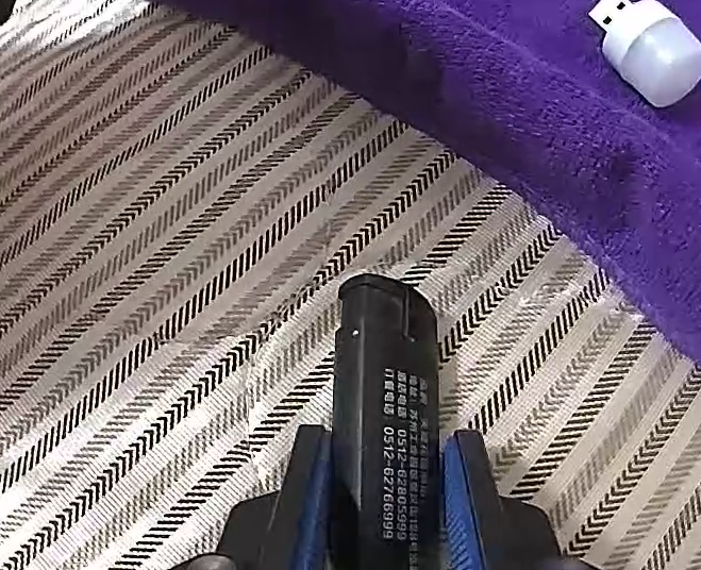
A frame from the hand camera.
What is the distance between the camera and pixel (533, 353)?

Approximately 5.3 inches.

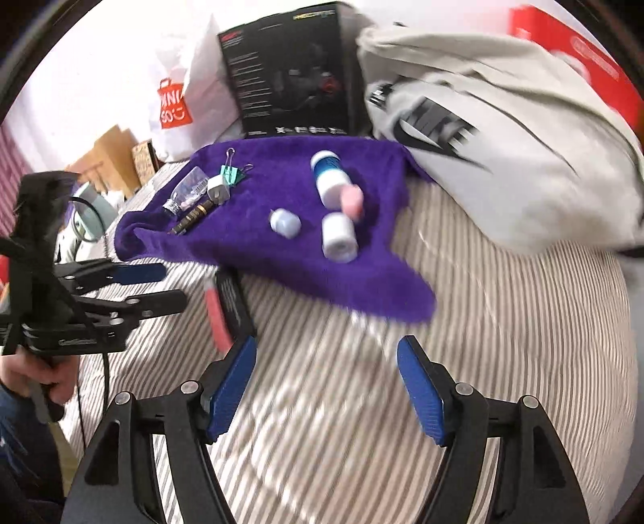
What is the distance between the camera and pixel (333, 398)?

Approximately 6.3 inches.

